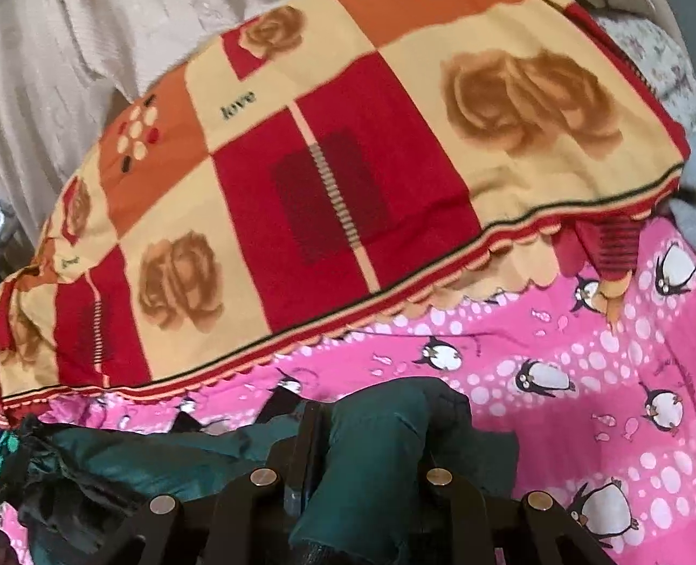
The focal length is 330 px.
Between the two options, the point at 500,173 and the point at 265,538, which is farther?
the point at 500,173

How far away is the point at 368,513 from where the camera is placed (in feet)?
0.205

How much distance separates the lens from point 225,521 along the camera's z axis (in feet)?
0.184

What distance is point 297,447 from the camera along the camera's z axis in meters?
0.086

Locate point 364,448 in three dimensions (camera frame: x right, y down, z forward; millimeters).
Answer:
(5, 45, 83)

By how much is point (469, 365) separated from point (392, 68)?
1.165 ft

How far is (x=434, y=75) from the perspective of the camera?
0.328m

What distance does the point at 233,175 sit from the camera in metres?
0.418

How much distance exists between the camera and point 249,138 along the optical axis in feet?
1.337

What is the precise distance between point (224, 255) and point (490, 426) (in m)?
0.375

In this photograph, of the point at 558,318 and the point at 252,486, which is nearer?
the point at 252,486

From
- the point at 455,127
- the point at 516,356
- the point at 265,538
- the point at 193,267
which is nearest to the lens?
the point at 265,538

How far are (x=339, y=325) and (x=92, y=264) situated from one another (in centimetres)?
55.6

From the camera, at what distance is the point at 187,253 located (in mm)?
449

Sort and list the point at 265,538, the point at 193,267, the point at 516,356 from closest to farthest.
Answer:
1. the point at 265,538
2. the point at 516,356
3. the point at 193,267

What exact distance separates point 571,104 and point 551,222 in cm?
14.5

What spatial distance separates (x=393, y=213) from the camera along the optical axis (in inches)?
13.99

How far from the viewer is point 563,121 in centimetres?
26.8

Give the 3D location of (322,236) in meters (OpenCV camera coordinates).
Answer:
(-0.029, -0.053, 0.384)

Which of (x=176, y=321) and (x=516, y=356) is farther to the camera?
(x=176, y=321)

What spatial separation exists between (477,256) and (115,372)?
2.084 feet

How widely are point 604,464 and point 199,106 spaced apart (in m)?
0.632

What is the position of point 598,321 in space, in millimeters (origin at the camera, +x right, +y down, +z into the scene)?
(250, 29, 263)
